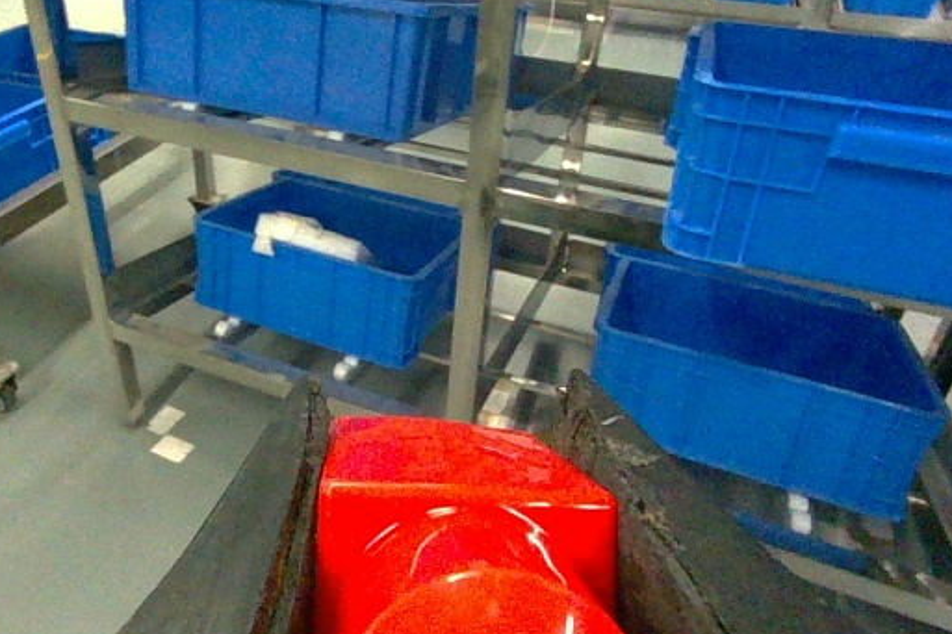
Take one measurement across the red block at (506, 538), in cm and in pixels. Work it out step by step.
True size: about 2.8 cm
Opposite edges: (318, 538), (617, 538)
Size in the image = 617 - 318 = 299 px
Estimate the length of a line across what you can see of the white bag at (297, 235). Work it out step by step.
True size: about 17.3 cm
Opposite edges: (255, 231), (360, 241)
Size in the image = sqrt((360 - 255)^2 + (241 - 231)^2) = 105 px
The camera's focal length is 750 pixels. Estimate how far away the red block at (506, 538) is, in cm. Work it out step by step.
Distance from the camera = focal length * true size / size in the image = 750 * 2.8 / 299 = 7.0 cm
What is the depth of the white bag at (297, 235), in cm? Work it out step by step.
Distance from the camera = focal length * true size / size in the image = 750 * 17.3 / 105 = 123.6 cm
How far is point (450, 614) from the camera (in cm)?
6.8
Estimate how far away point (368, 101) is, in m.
0.949
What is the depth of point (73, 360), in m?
1.614
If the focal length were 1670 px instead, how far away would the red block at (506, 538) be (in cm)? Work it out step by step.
Distance from the camera = focal length * true size / size in the image = 1670 * 2.8 / 299 = 15.6 cm
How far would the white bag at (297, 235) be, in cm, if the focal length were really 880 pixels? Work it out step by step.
Distance from the camera = focal length * true size / size in the image = 880 * 17.3 / 105 = 145.0 cm
